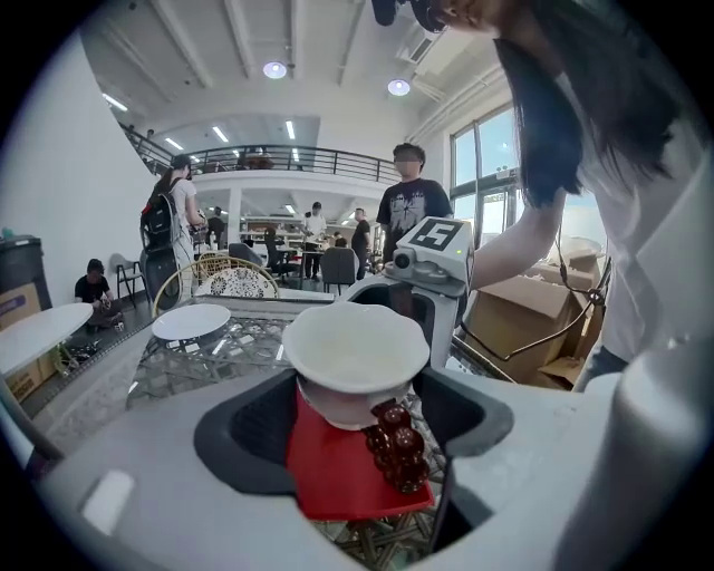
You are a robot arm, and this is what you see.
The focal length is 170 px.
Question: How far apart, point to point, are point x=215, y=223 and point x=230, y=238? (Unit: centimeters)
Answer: 111.8 centimeters

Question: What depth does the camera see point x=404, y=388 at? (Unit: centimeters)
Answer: 7.9 centimeters

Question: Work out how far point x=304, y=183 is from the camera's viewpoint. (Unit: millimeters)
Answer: 3748 millimeters

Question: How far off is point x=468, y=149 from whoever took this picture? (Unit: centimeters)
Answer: 286.2 centimeters

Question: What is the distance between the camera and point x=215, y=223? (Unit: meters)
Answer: 2.675 meters

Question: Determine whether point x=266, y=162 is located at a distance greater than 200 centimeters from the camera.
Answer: yes

